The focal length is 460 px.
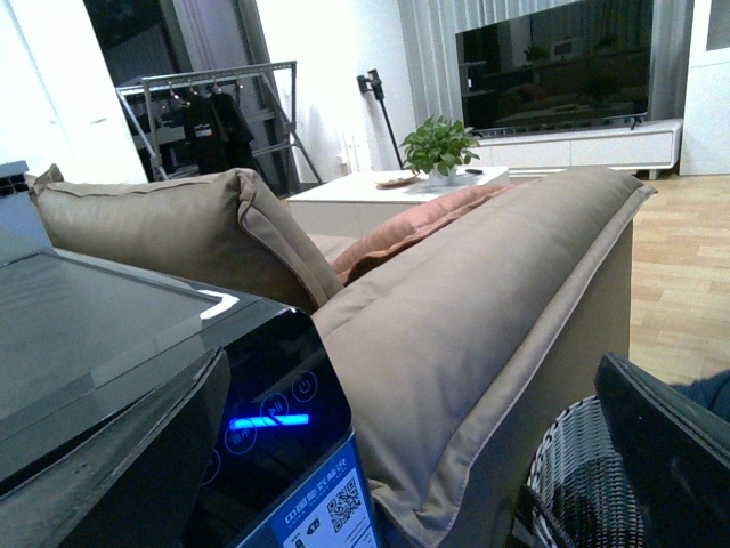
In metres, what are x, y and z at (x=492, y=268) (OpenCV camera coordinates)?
(0.170, -0.016, 0.606)

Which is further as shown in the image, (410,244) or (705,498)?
(410,244)

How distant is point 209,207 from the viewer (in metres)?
0.641

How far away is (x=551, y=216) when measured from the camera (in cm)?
76.5

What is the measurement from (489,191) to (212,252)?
0.803 m

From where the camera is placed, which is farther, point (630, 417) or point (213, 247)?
point (213, 247)

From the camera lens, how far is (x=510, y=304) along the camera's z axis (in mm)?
570

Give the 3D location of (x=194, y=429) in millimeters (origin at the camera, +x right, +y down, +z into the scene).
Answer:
(-32, 28, 84)

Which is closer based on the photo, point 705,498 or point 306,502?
point 705,498

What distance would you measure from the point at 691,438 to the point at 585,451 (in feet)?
2.716

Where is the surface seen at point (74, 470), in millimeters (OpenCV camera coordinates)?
(-42, 27, 65)

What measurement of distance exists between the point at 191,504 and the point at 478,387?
16.73 inches

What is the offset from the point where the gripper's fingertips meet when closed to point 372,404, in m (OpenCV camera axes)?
(-0.002, 0.085, 0.290)

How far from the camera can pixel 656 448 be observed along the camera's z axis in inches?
3.16

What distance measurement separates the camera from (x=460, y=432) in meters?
0.436

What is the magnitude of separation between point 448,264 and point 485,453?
0.243 m

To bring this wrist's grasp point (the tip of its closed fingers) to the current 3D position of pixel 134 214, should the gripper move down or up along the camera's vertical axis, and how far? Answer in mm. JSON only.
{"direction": "up", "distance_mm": 134}

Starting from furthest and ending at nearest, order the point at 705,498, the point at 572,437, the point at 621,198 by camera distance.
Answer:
the point at 621,198 > the point at 572,437 > the point at 705,498

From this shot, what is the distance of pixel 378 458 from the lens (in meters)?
0.369

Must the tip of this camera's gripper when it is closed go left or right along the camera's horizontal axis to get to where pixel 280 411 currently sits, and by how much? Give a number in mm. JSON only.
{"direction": "left", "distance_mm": 57}

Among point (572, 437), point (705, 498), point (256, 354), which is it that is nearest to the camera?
point (705, 498)

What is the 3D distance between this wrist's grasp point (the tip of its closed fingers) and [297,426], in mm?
184

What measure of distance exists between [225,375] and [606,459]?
0.891m

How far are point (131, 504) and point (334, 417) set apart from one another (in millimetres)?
231

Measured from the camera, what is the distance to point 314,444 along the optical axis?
0.278m

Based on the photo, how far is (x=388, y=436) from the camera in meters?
0.381

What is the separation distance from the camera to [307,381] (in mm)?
274
